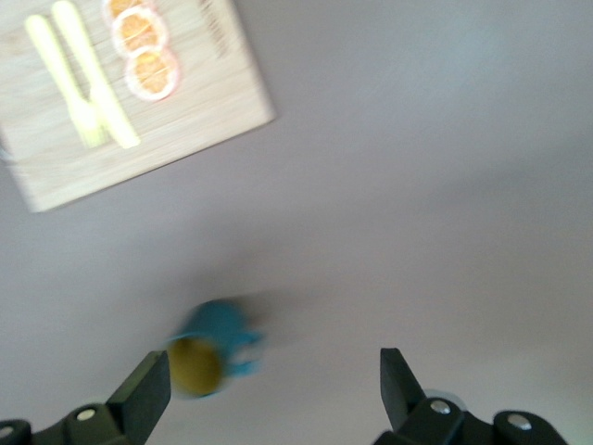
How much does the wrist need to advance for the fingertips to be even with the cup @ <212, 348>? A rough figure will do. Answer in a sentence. Looking down the gripper's axis, the fingertips are behind the cup @ <212, 348> by 24 cm.
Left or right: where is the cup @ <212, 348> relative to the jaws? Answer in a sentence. The side of the gripper that the cup @ <212, 348> is on is the left.
